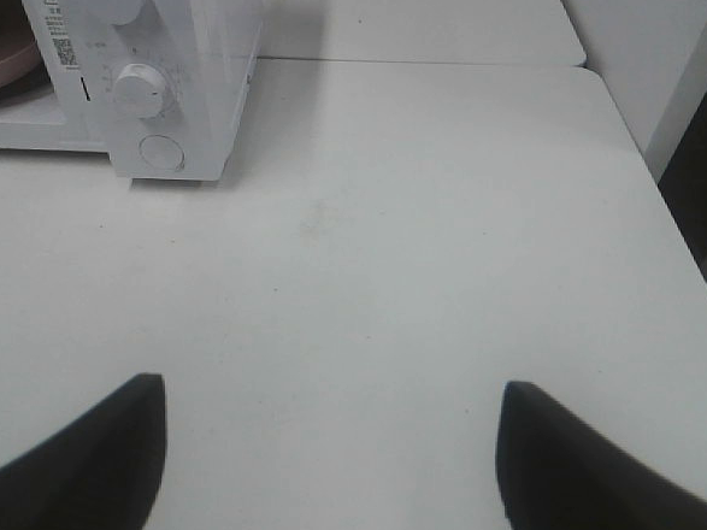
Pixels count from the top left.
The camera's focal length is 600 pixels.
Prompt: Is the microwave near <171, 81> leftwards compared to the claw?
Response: Yes.

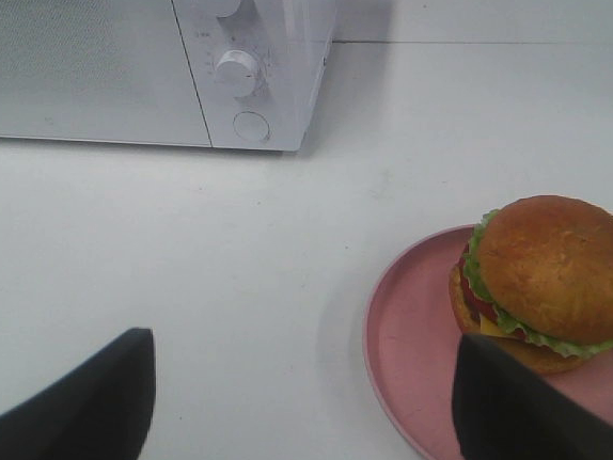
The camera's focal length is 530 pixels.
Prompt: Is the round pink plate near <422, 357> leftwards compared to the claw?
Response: No.

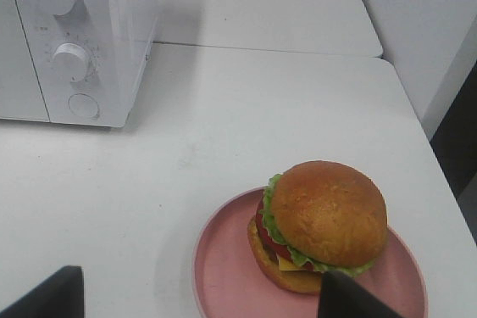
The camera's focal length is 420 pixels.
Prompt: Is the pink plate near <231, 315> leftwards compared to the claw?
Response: No.

